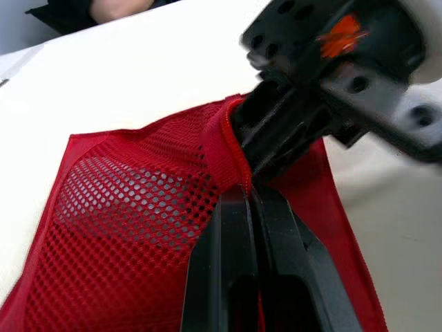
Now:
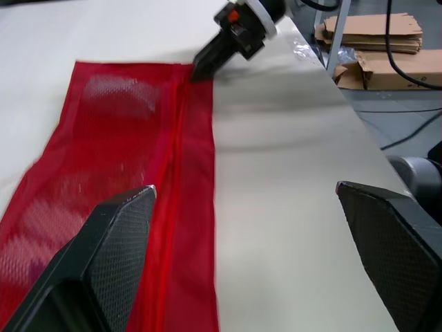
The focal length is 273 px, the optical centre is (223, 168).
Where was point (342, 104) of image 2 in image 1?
out of view
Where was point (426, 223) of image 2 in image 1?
on the gripper
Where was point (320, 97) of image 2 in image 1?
out of view
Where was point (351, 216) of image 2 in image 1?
on the gripper
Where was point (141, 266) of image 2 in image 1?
on the gripper
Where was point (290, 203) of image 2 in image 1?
out of view
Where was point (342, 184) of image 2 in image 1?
on the gripper
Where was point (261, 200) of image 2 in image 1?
out of view
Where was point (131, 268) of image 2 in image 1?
on the gripper
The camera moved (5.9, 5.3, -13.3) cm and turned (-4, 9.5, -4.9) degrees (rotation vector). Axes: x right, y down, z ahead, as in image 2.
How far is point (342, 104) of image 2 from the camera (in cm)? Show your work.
Match in image 1: out of view, so can't triangulate
Depth by eye ≈ 29.9 cm
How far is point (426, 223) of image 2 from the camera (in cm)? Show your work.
Match in image 1: it moves with the camera, so can't triangulate
Depth by eye ≈ 6.5 cm
